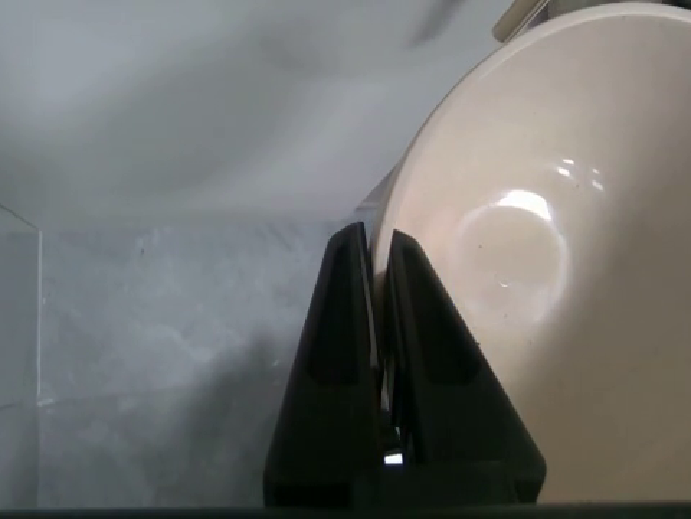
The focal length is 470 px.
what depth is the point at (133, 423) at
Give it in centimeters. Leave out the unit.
66.2
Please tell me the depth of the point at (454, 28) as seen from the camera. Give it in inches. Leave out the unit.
10.6
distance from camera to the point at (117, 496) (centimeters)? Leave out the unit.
64.2
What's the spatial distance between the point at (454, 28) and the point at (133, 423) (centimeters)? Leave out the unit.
65.1
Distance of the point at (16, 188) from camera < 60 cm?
Yes
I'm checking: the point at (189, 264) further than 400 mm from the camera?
Yes
